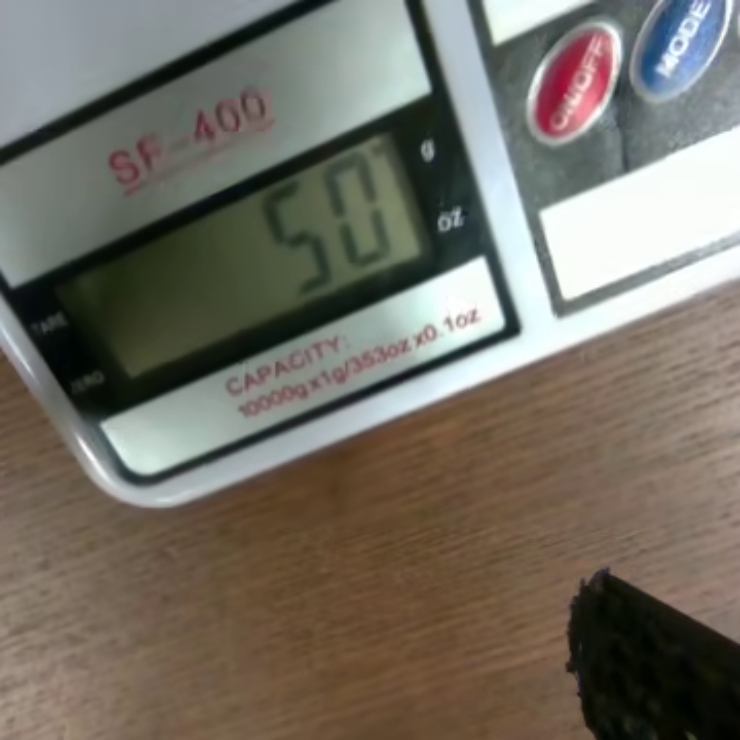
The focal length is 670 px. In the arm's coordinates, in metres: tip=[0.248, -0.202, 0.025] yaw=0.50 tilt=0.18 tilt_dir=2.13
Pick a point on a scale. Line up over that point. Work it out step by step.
Scale: pixel (233, 247)
Going straight down, the gripper lands at: (269, 496)
Error right in the image ≈ -0.006 m
Error up in the image ≈ 0.050 m
Image right, in the arm's axes = (cos(yaw), sin(yaw)) = (cos(0.50), sin(0.50)) = (0.878, 0.479)
Image up, in the arm's axes = (-sin(yaw), cos(yaw)) = (-0.479, 0.878)
Move = error right × image right + error up × image up = -0.006 × (0.878, 0.479) + 0.050 × (-0.479, 0.878) = (-0.029, 0.041) m
Target = tip + move = (0.248, -0.202) + (-0.029, 0.041) = (0.219, -0.161) m
Length of the move = √((-0.029)² + 0.041²) = 0.050 m
Lined up before moving (within 0.02 m)? 0.050 ≥ 0.02, so no
